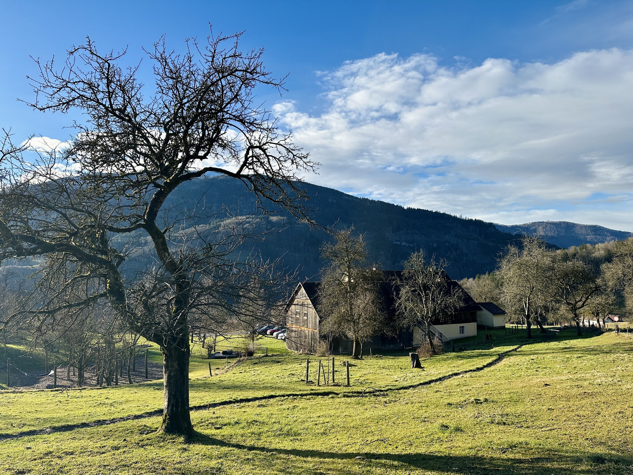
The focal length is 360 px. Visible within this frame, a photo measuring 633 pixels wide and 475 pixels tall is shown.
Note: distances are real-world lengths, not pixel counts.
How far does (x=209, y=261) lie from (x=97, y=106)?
451 centimetres

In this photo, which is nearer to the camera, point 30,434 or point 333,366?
point 30,434

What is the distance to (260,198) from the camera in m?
10.6

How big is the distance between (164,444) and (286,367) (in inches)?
795

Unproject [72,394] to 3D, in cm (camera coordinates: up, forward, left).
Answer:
(-960, 2212, 1490)

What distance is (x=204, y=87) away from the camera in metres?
8.70

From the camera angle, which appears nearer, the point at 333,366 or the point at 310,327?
the point at 333,366

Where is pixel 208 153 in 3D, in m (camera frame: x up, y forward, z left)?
(2.28, 9.88, 2.96)

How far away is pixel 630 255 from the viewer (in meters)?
47.1

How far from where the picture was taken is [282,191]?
31.4 ft

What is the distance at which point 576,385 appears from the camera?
15.2 meters

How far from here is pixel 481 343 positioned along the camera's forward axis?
1676 inches

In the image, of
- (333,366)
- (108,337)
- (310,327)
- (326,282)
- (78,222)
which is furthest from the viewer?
(310,327)

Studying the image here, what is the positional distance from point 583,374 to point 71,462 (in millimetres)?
21404

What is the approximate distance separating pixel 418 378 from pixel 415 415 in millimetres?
9223

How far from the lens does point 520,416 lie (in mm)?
11844

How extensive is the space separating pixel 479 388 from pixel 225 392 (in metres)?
13.0

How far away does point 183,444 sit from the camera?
10219mm

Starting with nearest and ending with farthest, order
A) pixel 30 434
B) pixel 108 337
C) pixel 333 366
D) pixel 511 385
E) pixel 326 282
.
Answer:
pixel 108 337 < pixel 30 434 < pixel 511 385 < pixel 333 366 < pixel 326 282

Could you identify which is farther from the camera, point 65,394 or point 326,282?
point 326,282

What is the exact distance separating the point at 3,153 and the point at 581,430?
51.7 ft

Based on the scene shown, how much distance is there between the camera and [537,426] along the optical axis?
421 inches

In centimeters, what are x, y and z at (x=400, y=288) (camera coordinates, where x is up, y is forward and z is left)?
(-646, 4550, -1054)
